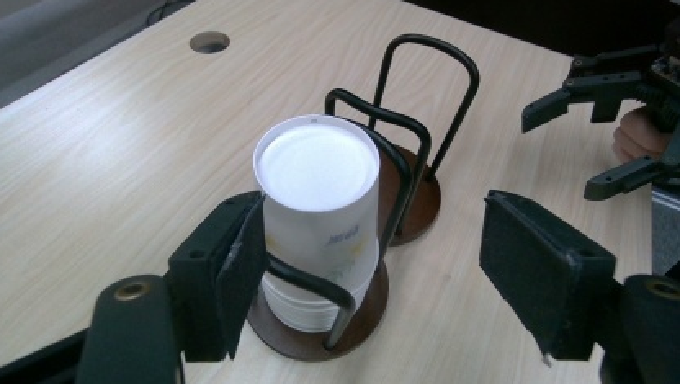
[request] Which is the more distant of the surface at <453, 131> and the cups at <317, 200>?
[reply] The surface at <453, 131>
[request] From where this photo was taken, how far away is the surface at <214, 371>?
[reply] 226 millimetres
[request] The surface at <313, 95> is how far from the camera?
[reply] 391 millimetres
[request] Length of the straight line joining the cups at <317, 200> and the surface at <214, 371>?
[reply] 156 millimetres
[request] Compare the surface at <239, 139> with the surface at <272, 177>: which one is closer to the camera?
[reply] The surface at <272, 177>
[request] Determine whether the surface at <90, 205> is positioned farther from the camera than the surface at <200, 332>.
[reply] Yes
